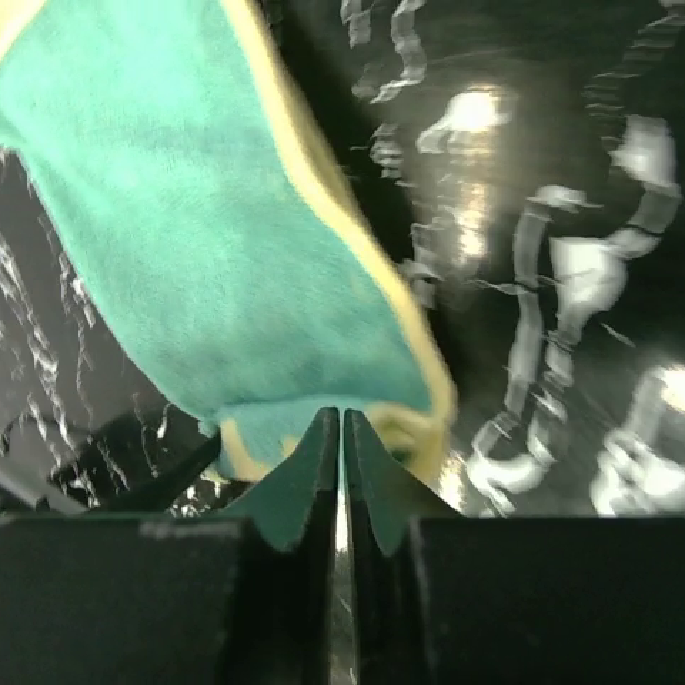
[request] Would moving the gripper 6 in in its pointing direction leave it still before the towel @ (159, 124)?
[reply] No
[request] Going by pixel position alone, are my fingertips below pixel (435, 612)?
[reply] No
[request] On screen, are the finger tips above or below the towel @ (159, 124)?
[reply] Below
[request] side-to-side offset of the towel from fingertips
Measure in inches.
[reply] Left 2.3 in
